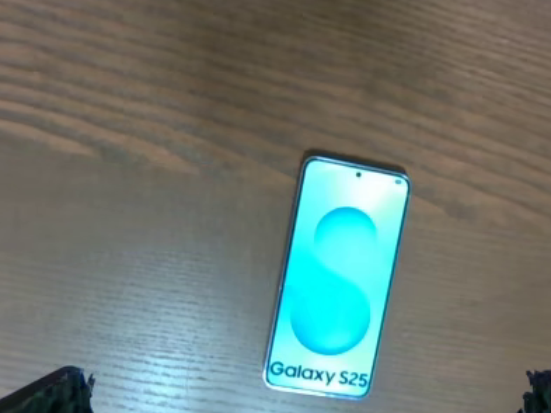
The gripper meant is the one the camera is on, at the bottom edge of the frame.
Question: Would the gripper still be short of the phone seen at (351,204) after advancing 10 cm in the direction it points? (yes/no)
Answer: yes

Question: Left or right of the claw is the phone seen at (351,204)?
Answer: right

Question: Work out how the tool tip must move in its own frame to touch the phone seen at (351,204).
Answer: 2.8 cm right, 3.5 cm down, 19.2 cm forward

